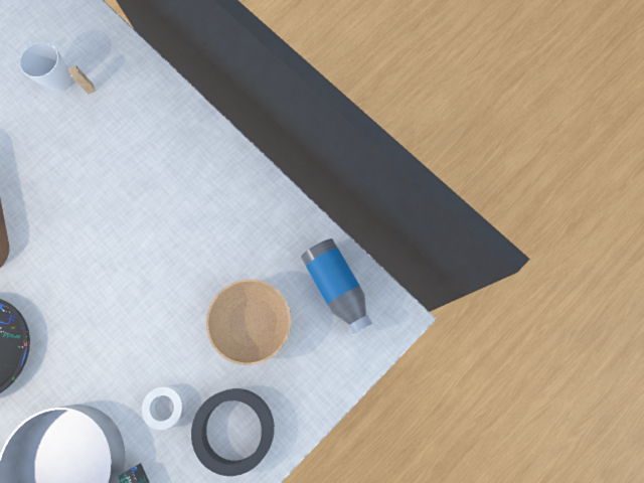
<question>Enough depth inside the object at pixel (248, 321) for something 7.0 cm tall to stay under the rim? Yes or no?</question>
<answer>no</answer>
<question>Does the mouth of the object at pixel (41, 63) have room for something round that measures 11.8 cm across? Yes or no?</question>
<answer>no</answer>
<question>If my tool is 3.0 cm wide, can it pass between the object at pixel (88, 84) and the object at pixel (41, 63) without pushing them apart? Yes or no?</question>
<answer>no</answer>
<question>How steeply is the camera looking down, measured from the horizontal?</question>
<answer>77 degrees</answer>
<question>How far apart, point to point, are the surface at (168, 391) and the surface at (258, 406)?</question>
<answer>11.9 cm</answer>
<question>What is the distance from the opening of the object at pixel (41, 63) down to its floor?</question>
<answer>4.9 cm</answer>
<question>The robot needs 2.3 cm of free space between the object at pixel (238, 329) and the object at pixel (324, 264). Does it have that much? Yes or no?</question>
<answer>yes</answer>
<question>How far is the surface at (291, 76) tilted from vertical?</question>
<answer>1 degree</answer>
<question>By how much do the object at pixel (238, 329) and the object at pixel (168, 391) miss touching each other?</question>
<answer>7.7 cm</answer>
